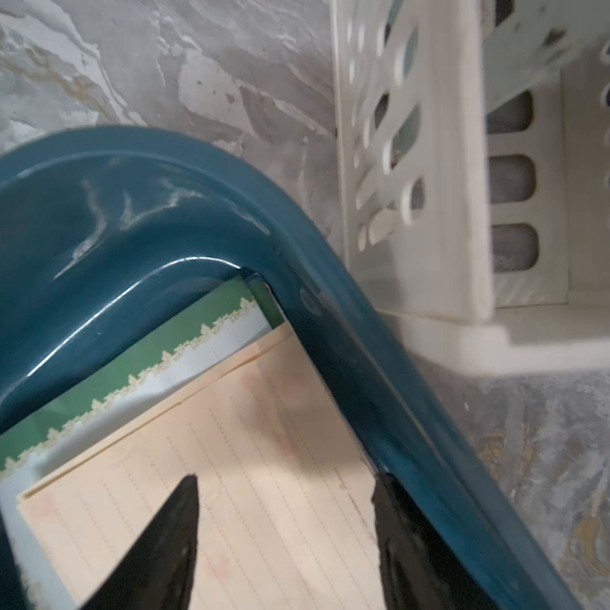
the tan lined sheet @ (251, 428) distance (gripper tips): 2.8 cm
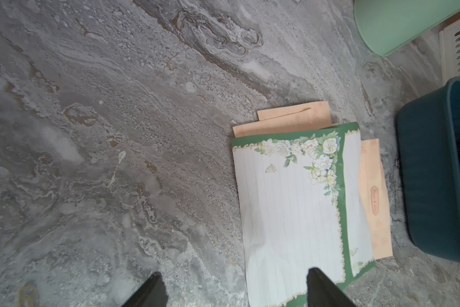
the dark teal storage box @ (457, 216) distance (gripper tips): 29.1 cm
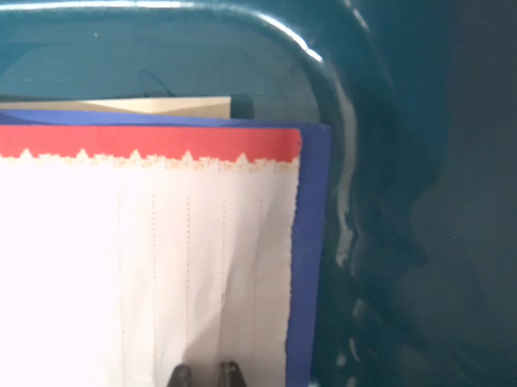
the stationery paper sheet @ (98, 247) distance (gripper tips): 4.6 cm
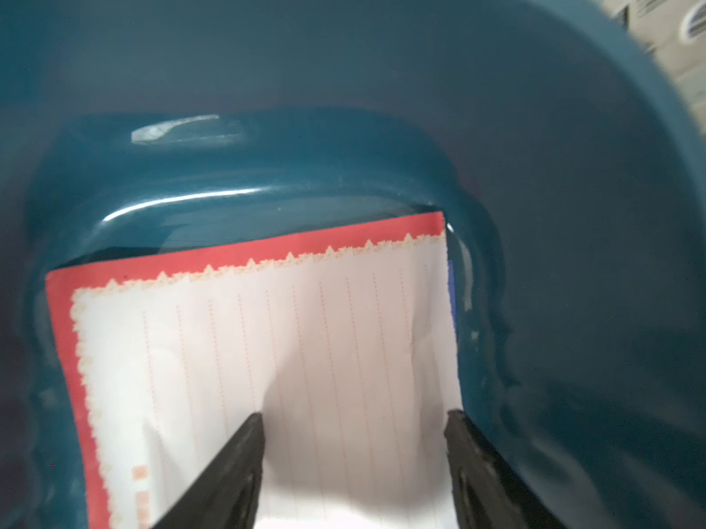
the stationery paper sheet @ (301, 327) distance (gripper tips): 3.6 cm
